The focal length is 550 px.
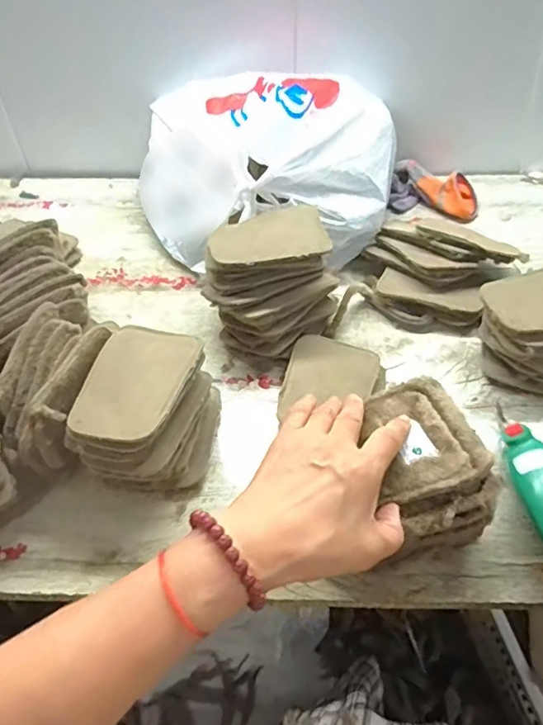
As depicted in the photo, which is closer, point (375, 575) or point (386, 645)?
point (375, 575)

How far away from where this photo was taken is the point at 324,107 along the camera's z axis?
2.101 ft

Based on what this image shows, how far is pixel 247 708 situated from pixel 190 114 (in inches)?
33.20

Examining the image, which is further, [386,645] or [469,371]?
[386,645]

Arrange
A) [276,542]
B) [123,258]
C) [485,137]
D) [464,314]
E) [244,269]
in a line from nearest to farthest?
1. [276,542]
2. [244,269]
3. [464,314]
4. [123,258]
5. [485,137]

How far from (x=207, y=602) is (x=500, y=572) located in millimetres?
267

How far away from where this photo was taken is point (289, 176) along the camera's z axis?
1.972 feet

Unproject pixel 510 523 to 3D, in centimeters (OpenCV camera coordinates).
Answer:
(20.2, 13.6, 46.6)

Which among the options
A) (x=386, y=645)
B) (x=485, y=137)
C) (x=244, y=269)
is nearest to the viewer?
(x=244, y=269)

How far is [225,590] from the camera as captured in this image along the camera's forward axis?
0.29 meters

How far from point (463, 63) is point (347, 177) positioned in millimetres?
282

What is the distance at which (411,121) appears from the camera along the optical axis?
0.80 m

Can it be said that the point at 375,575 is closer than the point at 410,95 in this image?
Yes

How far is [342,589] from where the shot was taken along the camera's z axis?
429 mm

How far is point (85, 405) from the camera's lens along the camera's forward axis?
44.0 cm

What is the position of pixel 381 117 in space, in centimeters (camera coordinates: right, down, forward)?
(13.2, -29.2, 65.7)

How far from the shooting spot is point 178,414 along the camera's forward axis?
453 millimetres

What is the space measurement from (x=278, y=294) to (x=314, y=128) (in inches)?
8.59

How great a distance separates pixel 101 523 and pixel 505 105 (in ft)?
2.44

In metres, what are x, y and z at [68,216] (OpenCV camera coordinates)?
(-0.287, -0.205, 0.776)

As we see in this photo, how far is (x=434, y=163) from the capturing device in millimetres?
826

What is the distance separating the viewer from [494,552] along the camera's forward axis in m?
0.45

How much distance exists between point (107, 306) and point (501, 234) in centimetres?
52.1
